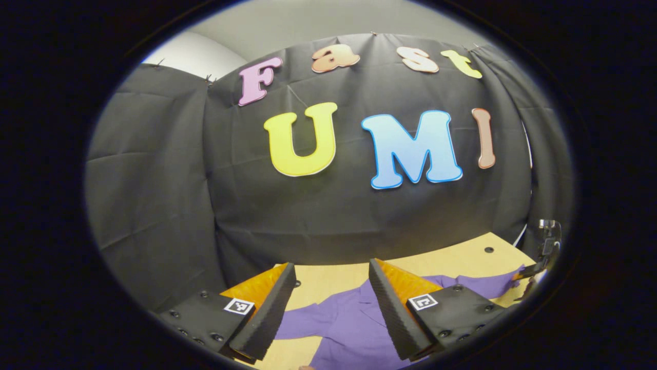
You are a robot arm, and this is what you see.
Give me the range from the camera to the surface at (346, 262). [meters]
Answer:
0.693 m
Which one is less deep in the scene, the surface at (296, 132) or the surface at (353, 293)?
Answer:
The surface at (353, 293)
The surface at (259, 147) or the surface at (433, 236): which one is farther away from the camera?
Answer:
The surface at (259, 147)
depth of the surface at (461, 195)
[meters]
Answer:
0.551 m
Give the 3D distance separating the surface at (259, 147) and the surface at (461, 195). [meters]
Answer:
0.982 m
